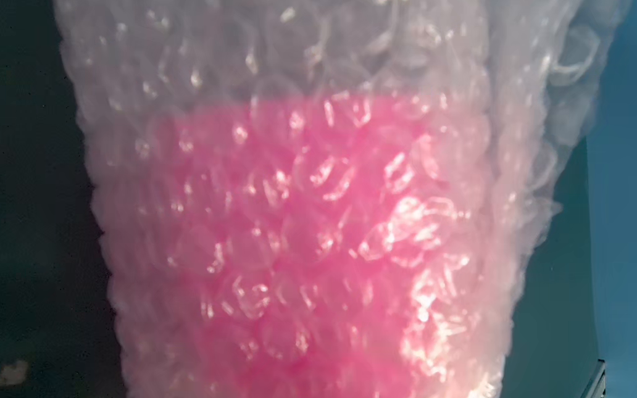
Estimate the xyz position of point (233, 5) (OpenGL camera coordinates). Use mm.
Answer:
(-13, 29, -68)

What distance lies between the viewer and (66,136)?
0.357 feet

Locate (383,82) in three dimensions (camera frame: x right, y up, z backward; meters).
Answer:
(0.011, 0.018, -0.069)

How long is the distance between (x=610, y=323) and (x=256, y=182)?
0.623 m

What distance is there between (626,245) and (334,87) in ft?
1.887

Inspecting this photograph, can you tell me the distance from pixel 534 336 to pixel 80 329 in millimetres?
358

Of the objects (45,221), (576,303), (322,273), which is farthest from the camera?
(576,303)

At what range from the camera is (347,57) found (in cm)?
6.8

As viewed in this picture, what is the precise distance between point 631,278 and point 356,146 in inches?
23.07

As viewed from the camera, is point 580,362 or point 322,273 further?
point 580,362

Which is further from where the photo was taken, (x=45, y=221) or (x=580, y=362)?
(x=580, y=362)

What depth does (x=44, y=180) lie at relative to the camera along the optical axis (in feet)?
0.347

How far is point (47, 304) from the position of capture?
0.106 metres

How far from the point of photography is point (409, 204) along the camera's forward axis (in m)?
0.074

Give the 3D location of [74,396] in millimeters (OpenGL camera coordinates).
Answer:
(-62, -47, -109)

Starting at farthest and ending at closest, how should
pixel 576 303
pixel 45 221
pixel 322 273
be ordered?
pixel 576 303 → pixel 45 221 → pixel 322 273

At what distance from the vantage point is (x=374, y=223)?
0.242 ft

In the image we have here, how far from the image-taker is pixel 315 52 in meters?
0.067

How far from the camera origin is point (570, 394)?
430 mm

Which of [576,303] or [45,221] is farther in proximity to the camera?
[576,303]

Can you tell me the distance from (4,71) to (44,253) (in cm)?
4.0

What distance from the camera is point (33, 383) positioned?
103mm

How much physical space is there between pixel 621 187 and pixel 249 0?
56.3 centimetres
